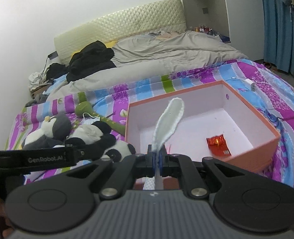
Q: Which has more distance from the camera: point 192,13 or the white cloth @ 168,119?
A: point 192,13
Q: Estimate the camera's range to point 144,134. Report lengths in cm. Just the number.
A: 55.6
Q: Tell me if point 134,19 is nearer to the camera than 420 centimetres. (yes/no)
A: Yes
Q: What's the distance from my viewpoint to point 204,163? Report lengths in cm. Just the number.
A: 8.4
